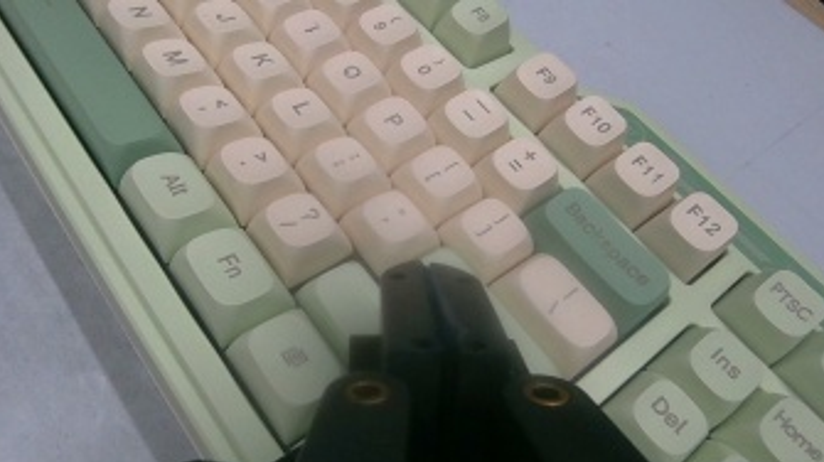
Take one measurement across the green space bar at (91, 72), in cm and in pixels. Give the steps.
Real size ≈ 1.7 cm
Endpoints: (55, 97), (115, 57)
Apparent size = √((115 − 55)² + (97 − 57)²) = 72 px
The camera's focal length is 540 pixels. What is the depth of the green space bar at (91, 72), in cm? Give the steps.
Depth = focal length × real size / apparent size = 540 × 1.7 / 72 = 12.8 cm
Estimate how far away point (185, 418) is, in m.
0.105
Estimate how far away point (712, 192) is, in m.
0.150
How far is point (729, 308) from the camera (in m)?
0.129
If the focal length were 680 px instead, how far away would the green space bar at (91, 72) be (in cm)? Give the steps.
Depth = focal length × real size / apparent size = 680 × 1.7 / 72 = 16.1 cm
